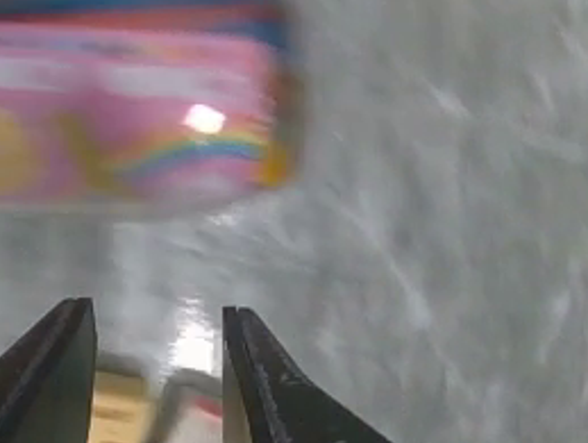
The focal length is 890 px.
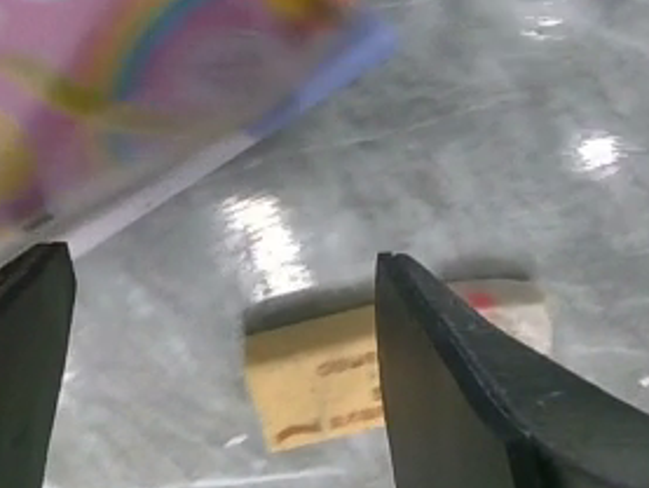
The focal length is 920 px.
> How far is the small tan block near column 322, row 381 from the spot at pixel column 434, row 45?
6.8 cm
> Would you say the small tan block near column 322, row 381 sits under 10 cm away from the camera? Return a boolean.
false
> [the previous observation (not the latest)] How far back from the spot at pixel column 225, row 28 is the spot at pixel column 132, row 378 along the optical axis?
5.9 cm
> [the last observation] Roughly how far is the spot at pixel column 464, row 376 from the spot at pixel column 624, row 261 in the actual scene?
10.7 cm
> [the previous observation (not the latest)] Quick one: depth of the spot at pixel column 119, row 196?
15.2 cm
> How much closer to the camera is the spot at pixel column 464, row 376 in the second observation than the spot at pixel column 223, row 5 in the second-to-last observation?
5.2 cm
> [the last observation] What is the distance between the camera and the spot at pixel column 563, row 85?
17.3 cm
